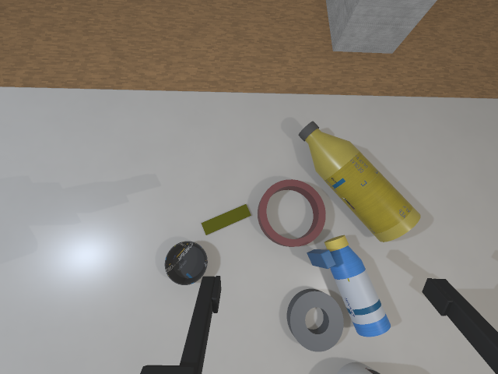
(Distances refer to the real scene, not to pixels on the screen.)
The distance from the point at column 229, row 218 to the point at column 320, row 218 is 5.2 inches.
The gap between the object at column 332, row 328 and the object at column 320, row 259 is 1.2 inches.
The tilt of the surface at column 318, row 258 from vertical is 1 deg.
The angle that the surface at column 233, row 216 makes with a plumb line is 90 deg.
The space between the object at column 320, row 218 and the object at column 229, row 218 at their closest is 0.4 inches.
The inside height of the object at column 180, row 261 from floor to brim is 0.7 inches.
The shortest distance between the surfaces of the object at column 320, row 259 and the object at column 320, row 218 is 0.5 inches.
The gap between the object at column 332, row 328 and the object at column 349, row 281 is 0.3 inches.
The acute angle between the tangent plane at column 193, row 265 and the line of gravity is 90 deg.
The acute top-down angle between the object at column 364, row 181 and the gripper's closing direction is 49 deg.
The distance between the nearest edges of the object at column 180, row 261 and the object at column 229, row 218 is 0.7 inches.
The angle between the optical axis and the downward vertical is 15 deg.
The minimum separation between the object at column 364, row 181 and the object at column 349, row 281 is 1.3 inches.
